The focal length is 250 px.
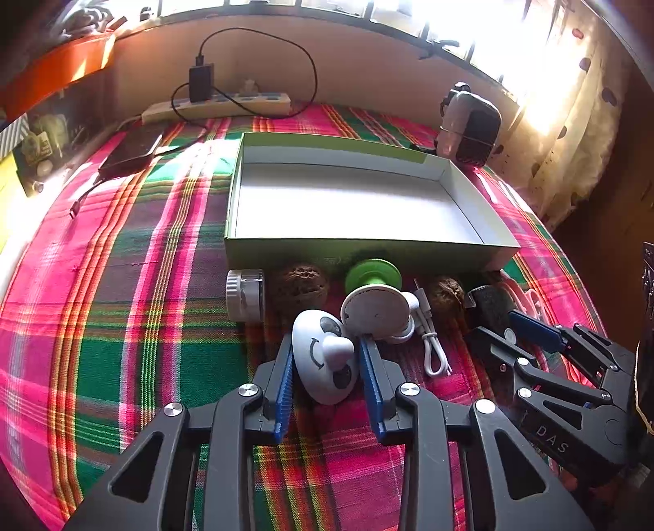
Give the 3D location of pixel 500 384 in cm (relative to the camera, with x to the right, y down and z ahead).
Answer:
(12.1, 7.5, 13.4)

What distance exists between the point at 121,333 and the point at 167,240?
75mm

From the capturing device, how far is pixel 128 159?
188 mm

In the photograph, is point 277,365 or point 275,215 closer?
point 277,365

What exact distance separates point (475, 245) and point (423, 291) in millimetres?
60

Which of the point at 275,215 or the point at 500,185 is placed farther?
the point at 500,185

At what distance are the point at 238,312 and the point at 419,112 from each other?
0.617 m

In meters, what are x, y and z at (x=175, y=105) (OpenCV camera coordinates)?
(-0.249, -0.283, 0.285)

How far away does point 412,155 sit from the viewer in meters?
0.248

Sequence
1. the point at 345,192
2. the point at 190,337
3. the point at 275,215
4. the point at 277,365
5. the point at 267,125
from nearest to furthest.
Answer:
the point at 277,365
the point at 190,337
the point at 275,215
the point at 345,192
the point at 267,125

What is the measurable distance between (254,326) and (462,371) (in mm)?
131

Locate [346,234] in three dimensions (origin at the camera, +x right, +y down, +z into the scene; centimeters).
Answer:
(1.5, -3.2, 18.8)

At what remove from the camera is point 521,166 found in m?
0.549

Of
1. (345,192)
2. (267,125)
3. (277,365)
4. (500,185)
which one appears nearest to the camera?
(277,365)

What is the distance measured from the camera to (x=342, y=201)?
0.696ft

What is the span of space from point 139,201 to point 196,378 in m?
0.171

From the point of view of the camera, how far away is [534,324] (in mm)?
138

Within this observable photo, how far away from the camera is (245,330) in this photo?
0.423 ft

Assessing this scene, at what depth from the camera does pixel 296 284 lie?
123mm

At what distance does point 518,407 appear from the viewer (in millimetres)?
78

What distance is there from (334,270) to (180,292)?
0.315 feet

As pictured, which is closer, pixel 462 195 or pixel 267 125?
pixel 462 195

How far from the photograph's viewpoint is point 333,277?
15.9 centimetres
